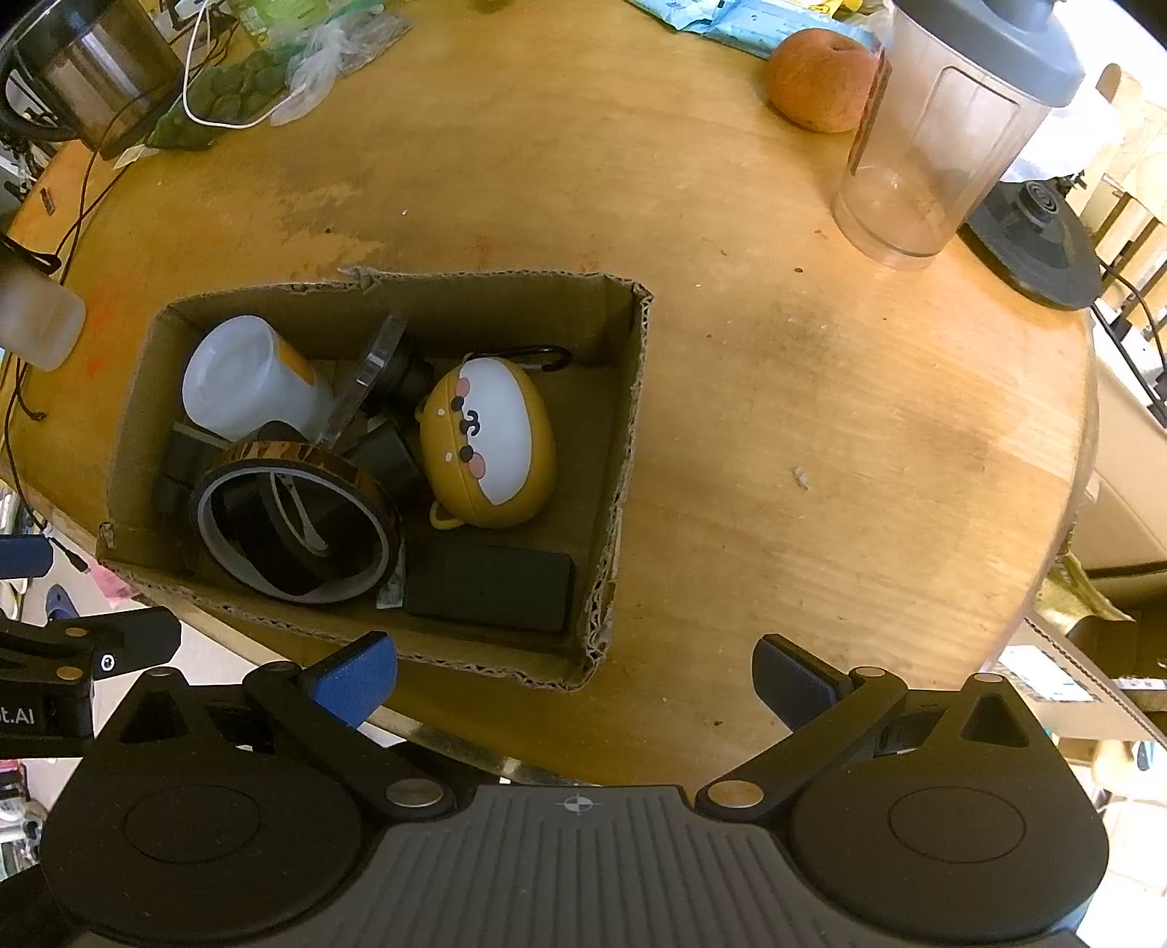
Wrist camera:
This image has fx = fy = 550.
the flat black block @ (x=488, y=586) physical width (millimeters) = 33
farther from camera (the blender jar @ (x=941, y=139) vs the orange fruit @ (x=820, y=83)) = orange fruit
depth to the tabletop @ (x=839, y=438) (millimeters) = 237
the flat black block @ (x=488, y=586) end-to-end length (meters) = 0.07
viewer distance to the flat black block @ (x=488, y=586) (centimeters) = 22
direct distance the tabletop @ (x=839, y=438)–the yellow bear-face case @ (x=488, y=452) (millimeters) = 162
